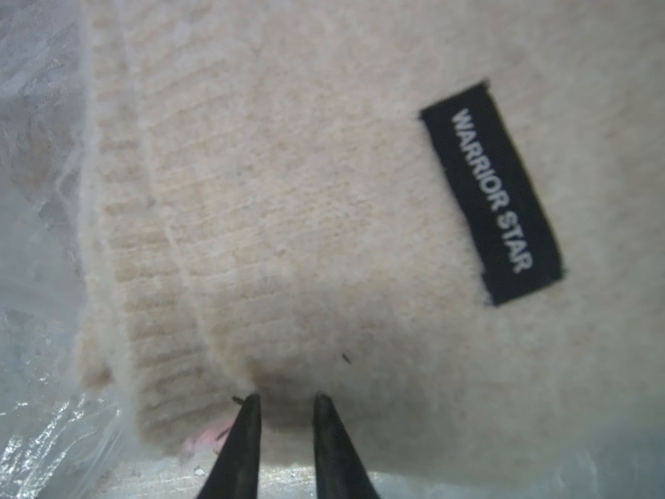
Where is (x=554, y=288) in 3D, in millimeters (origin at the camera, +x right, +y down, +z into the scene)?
(67, 11, 98)

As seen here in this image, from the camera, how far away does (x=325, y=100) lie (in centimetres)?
9.4

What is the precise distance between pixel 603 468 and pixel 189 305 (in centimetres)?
34.1

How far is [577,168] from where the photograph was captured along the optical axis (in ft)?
0.319

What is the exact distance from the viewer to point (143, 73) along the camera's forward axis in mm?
91

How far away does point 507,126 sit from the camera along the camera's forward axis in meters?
0.096

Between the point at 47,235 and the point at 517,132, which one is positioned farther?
the point at 47,235

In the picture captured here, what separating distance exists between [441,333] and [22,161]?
15.28 inches

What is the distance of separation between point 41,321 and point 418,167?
1.079 ft

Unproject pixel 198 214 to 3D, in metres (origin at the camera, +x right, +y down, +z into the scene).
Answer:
(-0.045, -0.011, 0.091)

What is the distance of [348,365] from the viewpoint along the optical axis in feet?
0.312

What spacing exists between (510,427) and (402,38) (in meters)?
0.121

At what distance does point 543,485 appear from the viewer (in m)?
0.253

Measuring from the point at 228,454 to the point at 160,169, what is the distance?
0.083 m

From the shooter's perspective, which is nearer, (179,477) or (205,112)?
(205,112)

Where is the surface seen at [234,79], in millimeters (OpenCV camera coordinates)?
(-33, -53, 92)

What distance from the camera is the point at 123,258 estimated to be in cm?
8.9

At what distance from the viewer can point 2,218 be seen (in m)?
0.235

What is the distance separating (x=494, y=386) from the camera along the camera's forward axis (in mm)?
96

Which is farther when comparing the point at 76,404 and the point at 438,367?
the point at 76,404

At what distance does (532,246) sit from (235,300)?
9.5cm
